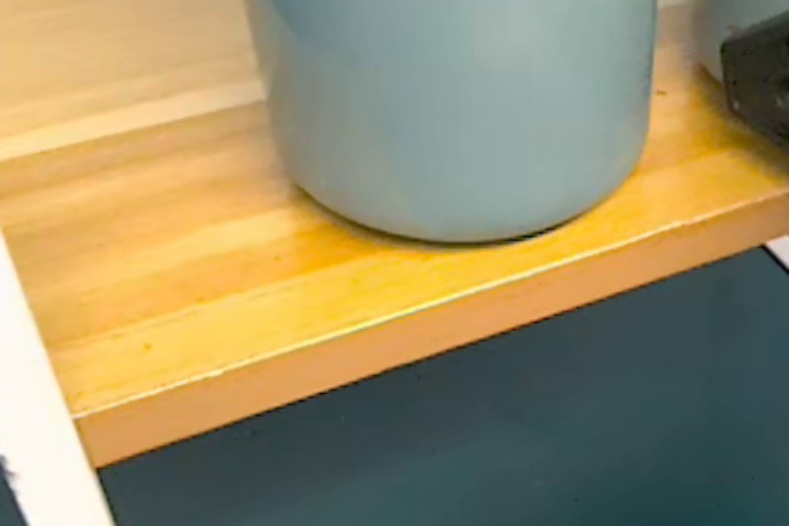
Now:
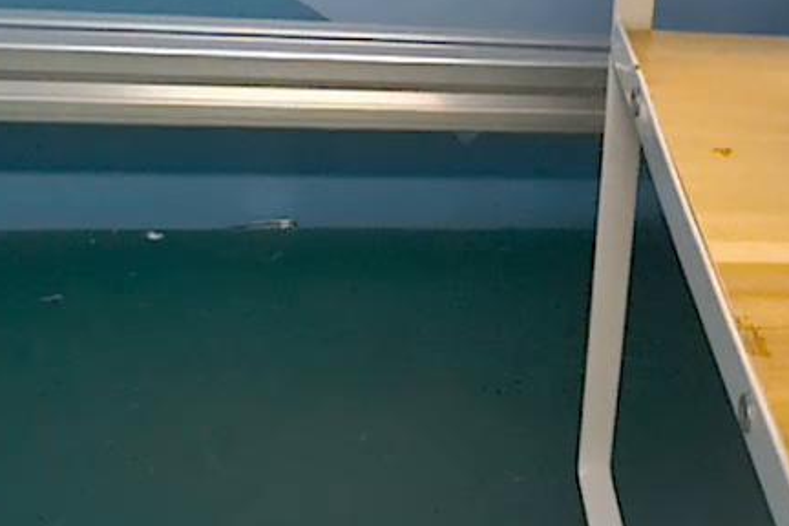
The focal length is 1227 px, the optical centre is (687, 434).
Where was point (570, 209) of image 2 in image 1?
hidden
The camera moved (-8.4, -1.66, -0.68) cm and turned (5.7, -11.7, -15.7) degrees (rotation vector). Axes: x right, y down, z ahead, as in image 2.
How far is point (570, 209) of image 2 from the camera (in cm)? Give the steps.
Match in image 1: hidden, so can't triangulate
Depth by eye ≈ 56.5 cm
